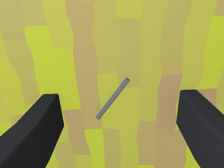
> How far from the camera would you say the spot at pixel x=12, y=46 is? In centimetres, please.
9.4 centimetres
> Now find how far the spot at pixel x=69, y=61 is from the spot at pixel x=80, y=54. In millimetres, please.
7 millimetres
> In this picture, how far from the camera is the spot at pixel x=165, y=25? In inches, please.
3.5 inches
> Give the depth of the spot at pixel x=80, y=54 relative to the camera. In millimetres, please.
96 millimetres
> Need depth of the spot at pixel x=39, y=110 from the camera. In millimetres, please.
89 millimetres
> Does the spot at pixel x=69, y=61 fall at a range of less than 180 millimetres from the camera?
yep
